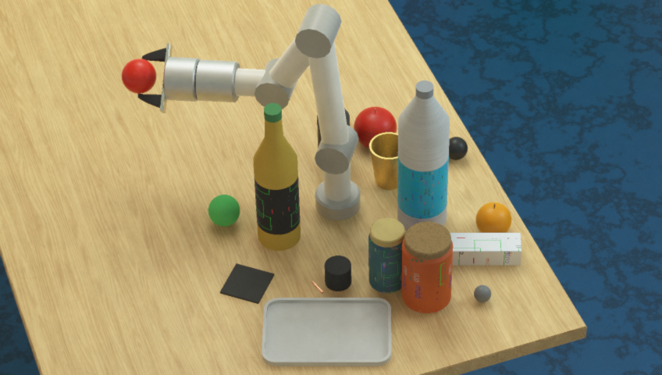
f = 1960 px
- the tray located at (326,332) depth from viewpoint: 3.31 m.
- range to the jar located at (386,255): 3.31 m.
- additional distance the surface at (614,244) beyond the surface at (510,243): 1.24 m.
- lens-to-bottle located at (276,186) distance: 3.35 m.
